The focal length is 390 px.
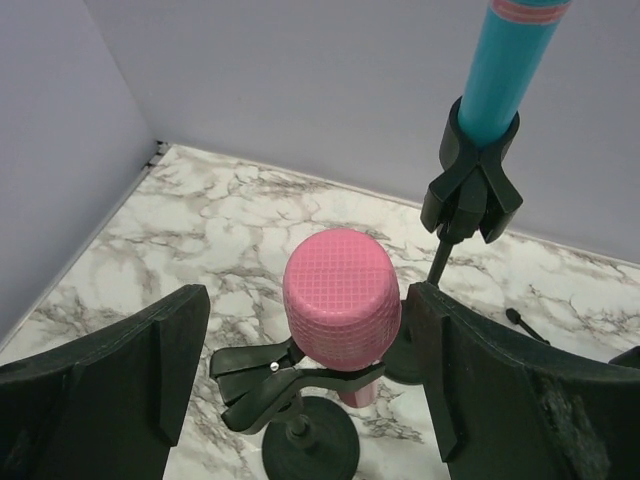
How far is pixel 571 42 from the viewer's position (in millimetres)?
376

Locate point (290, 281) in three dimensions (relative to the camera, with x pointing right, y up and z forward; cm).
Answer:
(-1.1, -1.3, 13.1)

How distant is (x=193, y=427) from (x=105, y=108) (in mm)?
508

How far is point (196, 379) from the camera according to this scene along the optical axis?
0.492 metres

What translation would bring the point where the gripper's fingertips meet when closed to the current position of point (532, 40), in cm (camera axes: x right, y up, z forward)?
(10.6, 11.6, 3.6)

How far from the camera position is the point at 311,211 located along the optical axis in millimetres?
632

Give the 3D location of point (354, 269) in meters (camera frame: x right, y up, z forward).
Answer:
(0.011, -0.009, 0.131)

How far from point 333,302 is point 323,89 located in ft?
1.520

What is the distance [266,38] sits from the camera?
49.7cm

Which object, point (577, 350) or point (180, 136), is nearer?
point (577, 350)

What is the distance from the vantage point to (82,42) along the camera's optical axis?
562 mm

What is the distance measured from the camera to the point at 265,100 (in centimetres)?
58.4

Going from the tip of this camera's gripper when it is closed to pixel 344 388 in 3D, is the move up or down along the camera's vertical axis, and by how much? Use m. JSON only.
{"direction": "down", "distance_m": 0.052}

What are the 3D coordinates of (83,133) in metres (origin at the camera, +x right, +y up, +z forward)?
(-0.371, 0.169, 0.603)

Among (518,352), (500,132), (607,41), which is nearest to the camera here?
(518,352)

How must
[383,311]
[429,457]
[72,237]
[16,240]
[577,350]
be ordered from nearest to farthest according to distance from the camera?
[383,311] → [429,457] → [577,350] → [16,240] → [72,237]

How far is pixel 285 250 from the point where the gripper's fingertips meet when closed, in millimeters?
446

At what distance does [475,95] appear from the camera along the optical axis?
8.94 inches

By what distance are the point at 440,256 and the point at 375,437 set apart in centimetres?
24.6

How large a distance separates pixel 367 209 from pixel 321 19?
0.282m

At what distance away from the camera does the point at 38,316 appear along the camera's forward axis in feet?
1.794

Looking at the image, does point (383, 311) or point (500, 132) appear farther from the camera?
point (500, 132)

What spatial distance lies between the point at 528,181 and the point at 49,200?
2.257 ft

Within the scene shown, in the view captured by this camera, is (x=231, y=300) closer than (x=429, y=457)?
No

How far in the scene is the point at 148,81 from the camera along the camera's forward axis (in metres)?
0.639

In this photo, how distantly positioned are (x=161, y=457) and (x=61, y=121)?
61.6cm

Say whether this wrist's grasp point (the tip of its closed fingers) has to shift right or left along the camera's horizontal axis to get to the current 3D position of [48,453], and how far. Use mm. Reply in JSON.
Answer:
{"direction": "left", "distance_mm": 39}
